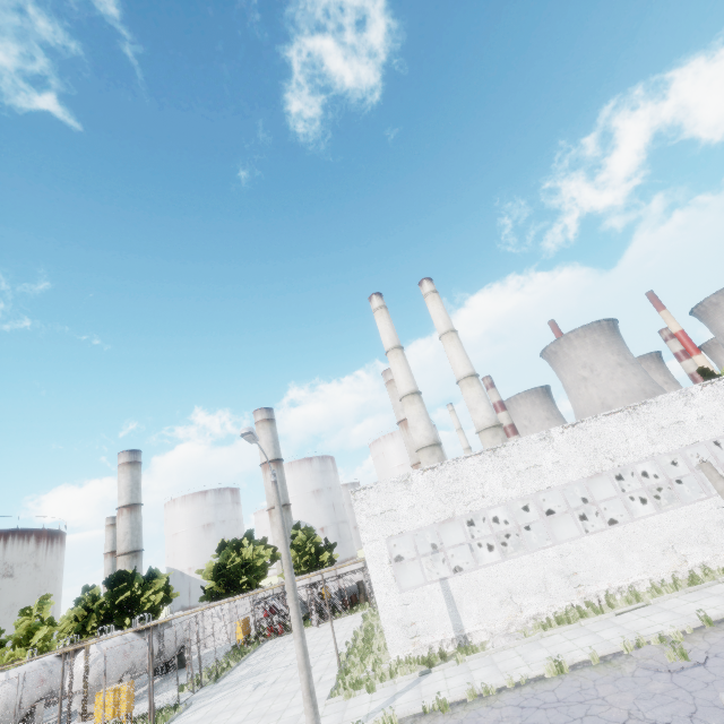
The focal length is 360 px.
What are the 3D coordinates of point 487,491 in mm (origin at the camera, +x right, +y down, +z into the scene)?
(6556, 6793, 18984)

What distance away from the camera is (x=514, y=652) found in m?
14.4

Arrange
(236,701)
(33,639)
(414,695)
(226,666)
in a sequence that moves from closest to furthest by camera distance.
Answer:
(414,695) < (236,701) < (226,666) < (33,639)

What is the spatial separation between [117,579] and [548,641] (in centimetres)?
4425

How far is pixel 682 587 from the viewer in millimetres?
15672

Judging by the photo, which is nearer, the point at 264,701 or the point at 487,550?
the point at 264,701

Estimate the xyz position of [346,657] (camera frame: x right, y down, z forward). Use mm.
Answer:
(-835, 16178, 19797)

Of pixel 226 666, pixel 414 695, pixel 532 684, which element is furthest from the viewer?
pixel 226 666

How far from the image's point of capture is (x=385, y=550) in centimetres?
1841

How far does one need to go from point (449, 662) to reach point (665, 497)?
66.6 ft

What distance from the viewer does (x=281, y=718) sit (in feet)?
48.6

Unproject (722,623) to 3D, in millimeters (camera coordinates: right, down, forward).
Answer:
(11765, 8551, 11820)

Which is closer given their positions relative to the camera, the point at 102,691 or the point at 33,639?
the point at 102,691

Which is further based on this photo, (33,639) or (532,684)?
(33,639)

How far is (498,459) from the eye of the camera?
19.5 m

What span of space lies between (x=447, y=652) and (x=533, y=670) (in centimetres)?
509

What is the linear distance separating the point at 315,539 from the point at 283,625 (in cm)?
936

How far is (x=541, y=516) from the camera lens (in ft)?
59.9

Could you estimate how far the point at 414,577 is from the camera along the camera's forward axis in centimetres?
3341

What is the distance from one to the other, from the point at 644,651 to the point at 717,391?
1521 cm

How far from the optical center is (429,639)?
54.9 feet

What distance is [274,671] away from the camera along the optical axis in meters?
21.6

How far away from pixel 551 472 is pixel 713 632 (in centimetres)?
812
